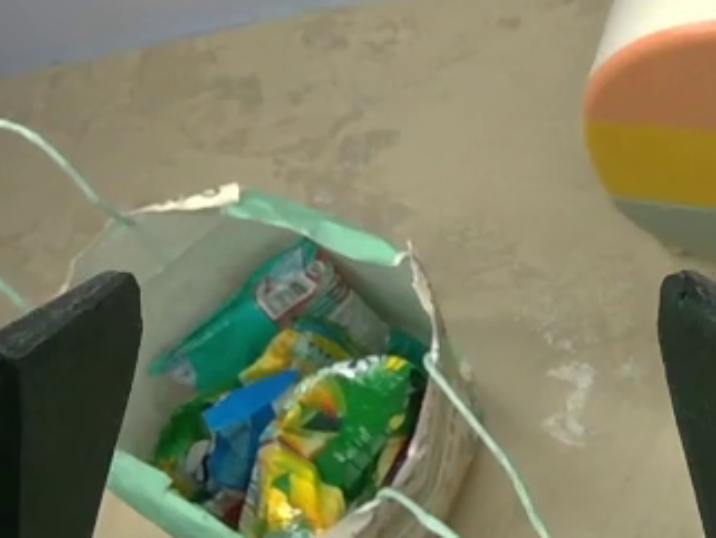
the bag @ (190, 251) L/R of the gripper - left
the bag @ (190, 251) ahead of fingertips along the approach axis - 0.21 m
